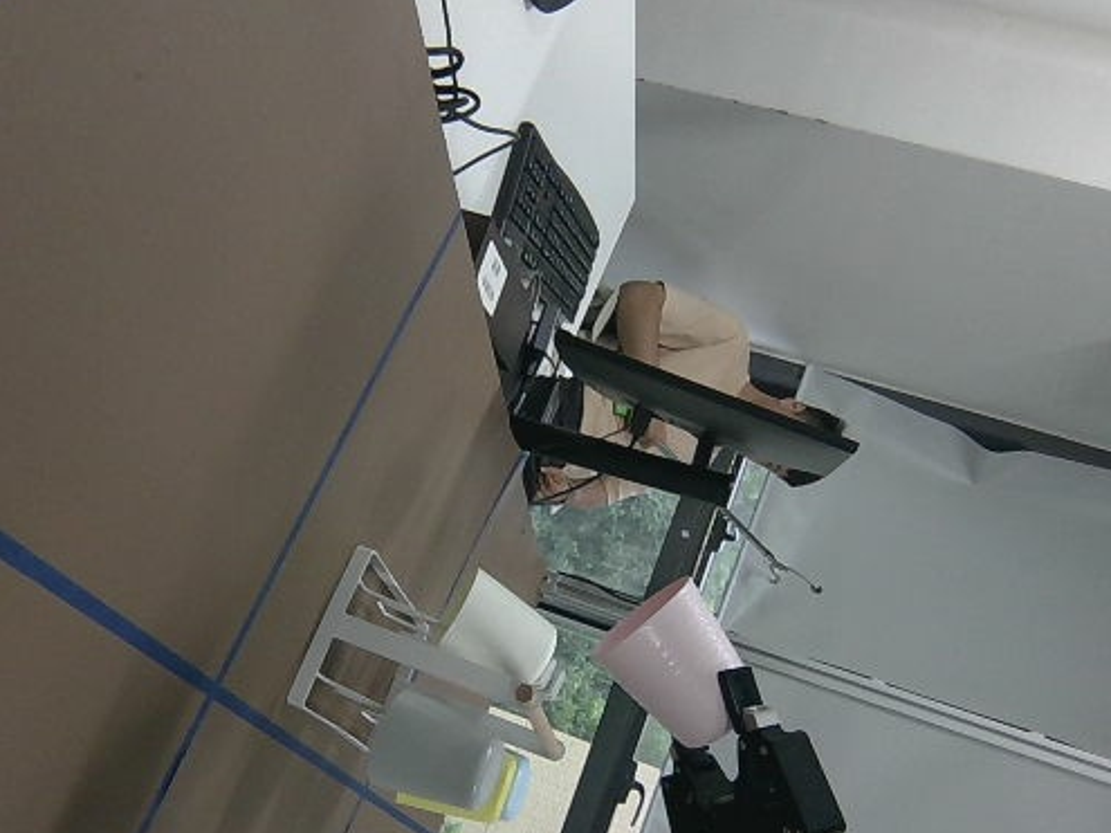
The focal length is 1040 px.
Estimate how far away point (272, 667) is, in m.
0.735
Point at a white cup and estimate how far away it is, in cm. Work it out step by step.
Position in the image: (667, 652)
Endpoints: (643, 706), (719, 629)
Span in the image = √((719 − 643)² + (706 − 629)²) = 108 px
Physical span ≈ 6.7 cm
Distance from the camera = focal length × physical span / span in the image = 1040 × 6.7 / 108 = 64.5 cm
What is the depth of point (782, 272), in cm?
272.6
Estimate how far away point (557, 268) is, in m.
1.390
